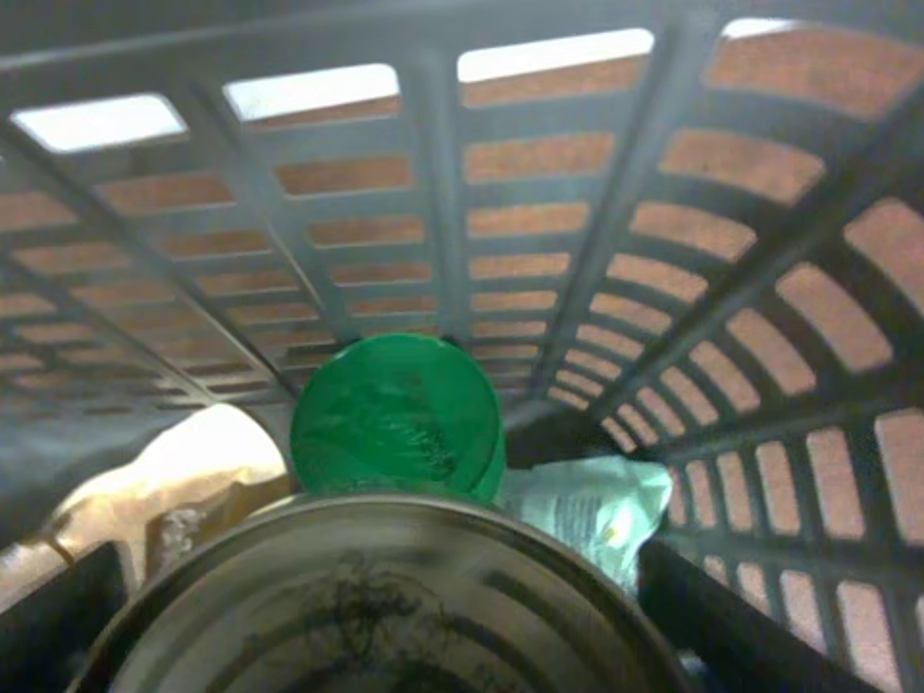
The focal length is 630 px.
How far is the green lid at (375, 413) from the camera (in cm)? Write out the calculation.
Physical span ≈ 6.3 cm
Opposite edges: (298, 410), (500, 420)
Apparent span = √((500 − 298)² + (420 − 410)²) = 202 px
Depth = focal length × physical span ÷ apparent span = 630 × 6.3 ÷ 202 = 19.6 cm
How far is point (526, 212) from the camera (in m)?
0.134
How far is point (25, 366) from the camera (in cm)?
22.9
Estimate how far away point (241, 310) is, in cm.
18.4
